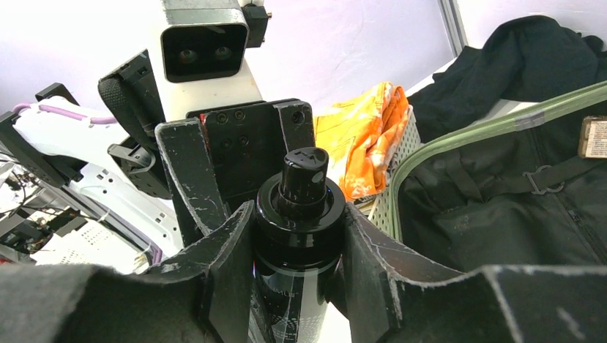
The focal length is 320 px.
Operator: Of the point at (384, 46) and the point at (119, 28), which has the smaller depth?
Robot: the point at (119, 28)
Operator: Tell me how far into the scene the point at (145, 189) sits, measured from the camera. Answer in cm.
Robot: 31.3 centimeters
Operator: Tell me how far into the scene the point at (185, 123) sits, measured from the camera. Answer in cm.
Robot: 15.6 centimeters
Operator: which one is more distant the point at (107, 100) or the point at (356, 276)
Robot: the point at (107, 100)
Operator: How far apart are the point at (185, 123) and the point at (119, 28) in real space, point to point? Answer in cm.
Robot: 63.4 centimeters
